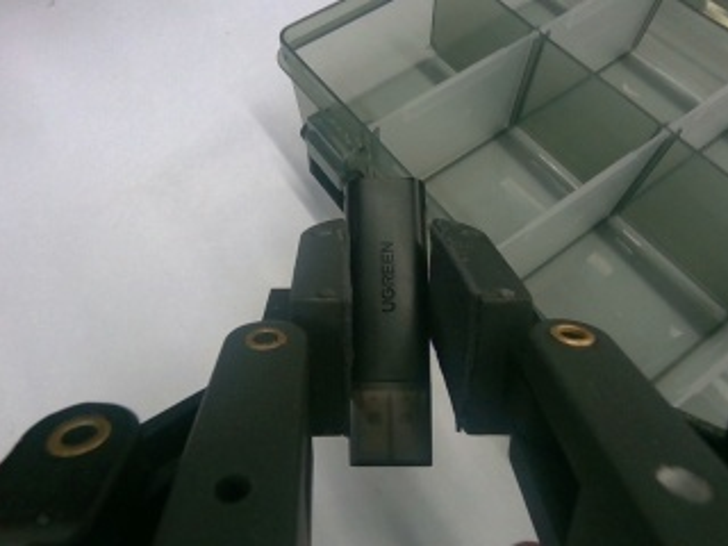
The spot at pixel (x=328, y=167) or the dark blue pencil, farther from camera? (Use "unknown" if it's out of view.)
unknown
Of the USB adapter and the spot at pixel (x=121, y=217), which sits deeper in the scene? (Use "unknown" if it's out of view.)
The spot at pixel (x=121, y=217).
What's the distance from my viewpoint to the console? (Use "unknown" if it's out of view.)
unknown
